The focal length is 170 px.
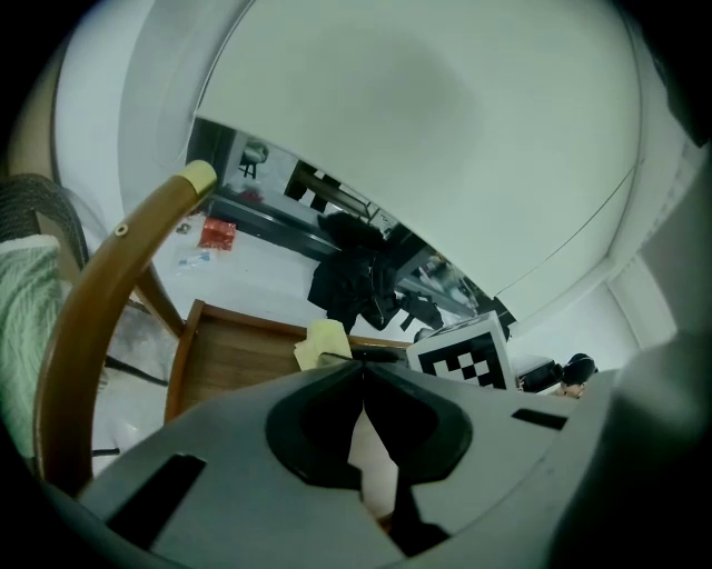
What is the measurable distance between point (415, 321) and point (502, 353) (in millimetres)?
909

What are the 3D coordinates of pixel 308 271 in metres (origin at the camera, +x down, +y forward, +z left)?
(-0.044, 0.667, 0.203)

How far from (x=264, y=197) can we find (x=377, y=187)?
653 mm

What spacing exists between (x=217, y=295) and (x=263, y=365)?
0.386 metres

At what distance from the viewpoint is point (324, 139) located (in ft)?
1.061

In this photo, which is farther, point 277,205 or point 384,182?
point 277,205

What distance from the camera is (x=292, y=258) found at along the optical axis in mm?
653

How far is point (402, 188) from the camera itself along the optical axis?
43.7 cm

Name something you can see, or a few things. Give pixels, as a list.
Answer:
- curved wooden rail (101, 312)

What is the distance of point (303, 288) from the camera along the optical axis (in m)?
0.607

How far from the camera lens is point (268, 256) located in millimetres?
590

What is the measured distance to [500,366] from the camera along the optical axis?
0.279 feet

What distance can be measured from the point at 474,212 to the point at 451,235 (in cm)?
11.9

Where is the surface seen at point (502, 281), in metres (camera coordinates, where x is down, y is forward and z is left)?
(-0.005, 0.890, -0.923)

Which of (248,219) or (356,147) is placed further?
(248,219)

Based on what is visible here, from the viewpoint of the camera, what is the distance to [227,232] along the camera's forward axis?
0.506 m

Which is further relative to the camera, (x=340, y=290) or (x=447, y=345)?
(x=340, y=290)

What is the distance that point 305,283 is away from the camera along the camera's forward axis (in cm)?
62.5
